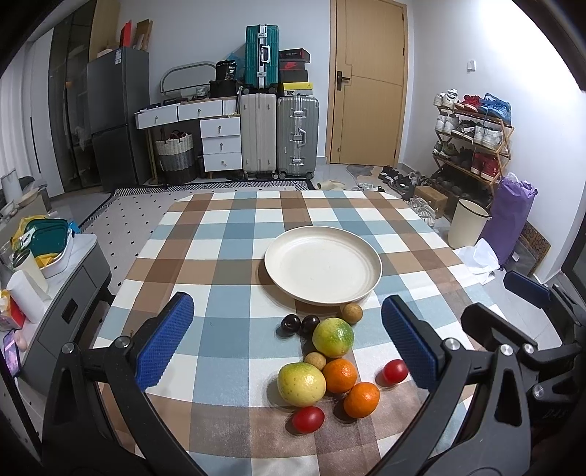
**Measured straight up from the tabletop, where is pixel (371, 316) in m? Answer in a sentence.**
It's 0.000 m up.

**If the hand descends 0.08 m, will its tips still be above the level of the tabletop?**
yes

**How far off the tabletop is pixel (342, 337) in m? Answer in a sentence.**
It's 0.045 m up.

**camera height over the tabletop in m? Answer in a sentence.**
The camera is at 0.264 m.

